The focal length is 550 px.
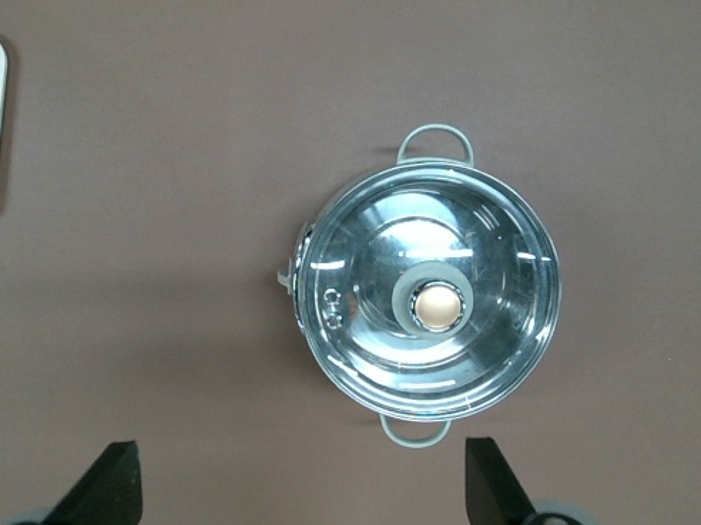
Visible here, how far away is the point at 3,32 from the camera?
59.9 cm

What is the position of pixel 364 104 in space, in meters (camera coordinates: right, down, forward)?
(0.015, -0.178, 0.615)

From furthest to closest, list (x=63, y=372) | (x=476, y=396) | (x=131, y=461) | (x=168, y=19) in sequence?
(x=63, y=372) → (x=168, y=19) → (x=476, y=396) → (x=131, y=461)

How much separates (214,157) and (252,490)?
400mm

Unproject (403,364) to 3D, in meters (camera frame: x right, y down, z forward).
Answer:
(0.056, 0.109, 0.592)

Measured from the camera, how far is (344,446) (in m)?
0.663

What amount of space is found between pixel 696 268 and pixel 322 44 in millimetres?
499

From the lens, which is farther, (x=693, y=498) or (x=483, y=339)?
(x=693, y=498)

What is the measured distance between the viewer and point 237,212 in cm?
62.8

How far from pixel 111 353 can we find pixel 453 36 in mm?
537

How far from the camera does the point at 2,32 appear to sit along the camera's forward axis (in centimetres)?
59.9

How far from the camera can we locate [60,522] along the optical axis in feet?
0.374

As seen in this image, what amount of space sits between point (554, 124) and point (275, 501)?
0.551m

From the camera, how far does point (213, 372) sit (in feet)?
2.132

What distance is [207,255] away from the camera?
0.634 metres

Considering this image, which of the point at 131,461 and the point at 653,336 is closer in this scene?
the point at 131,461

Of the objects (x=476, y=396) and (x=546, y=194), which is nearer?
(x=476, y=396)

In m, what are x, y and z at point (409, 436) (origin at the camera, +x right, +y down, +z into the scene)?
(0.070, 0.206, 0.660)

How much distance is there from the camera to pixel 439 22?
1.985 ft

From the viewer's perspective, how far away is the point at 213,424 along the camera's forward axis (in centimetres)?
65.8

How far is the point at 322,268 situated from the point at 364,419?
0.708 ft

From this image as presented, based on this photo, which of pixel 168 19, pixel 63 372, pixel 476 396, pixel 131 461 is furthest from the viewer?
pixel 63 372

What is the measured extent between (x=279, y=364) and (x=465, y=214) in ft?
0.901
